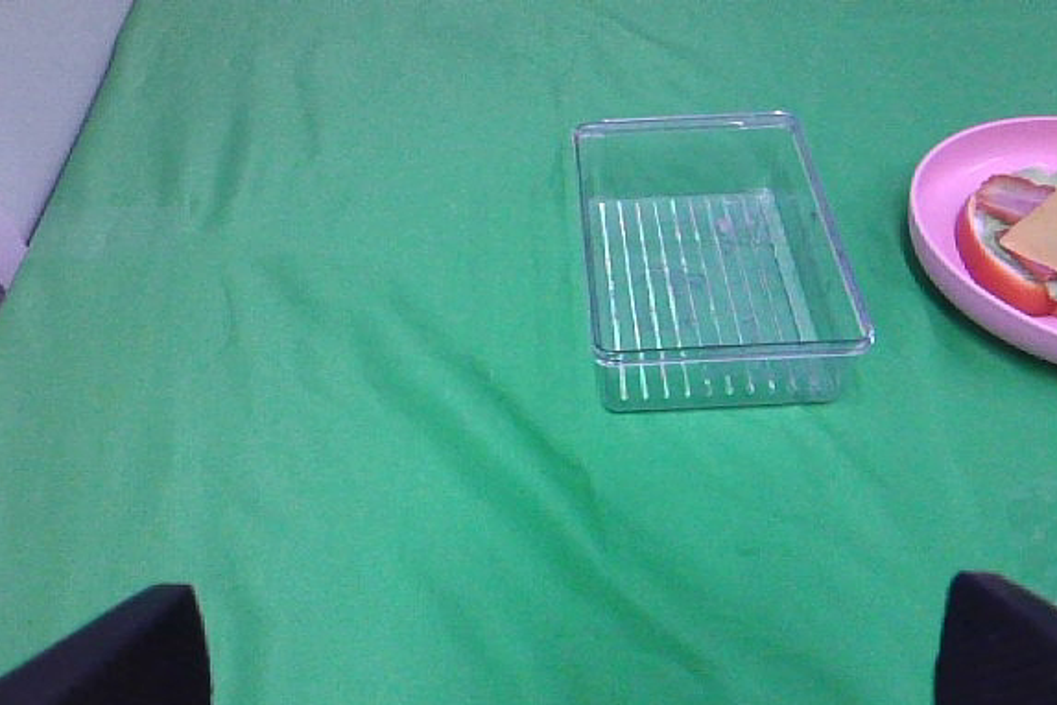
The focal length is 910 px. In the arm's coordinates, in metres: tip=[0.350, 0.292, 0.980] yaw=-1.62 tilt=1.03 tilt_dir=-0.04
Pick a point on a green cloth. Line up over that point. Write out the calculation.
Green cloth: at (541, 637)
Where the gripper would land: below the picture
Gap right in the picture: about -0.010 m
Gap up in the picture: about 0.111 m
Picture right, in the arm's axes = (cos(yaw), sin(yaw)) = (cos(-1.62), sin(-1.62)) = (-0.049, -0.999)
Picture up, in the arm's axes = (-sin(yaw), cos(yaw)) = (0.999, -0.049)
Move = gap right * picture right + gap up * picture up = -0.010 * (-0.049, -0.999) + 0.111 * (0.999, -0.049) = (0.111, 0.005) m
New position = tip + move = (0.350, 0.292) + (0.111, 0.005) = (0.461, 0.297) m
Distance to move = sqrt(0.111^2 + 0.005^2) = 0.111 m
Lined up before moving (within 0.02 m)? 0.111 >= 0.02, so no
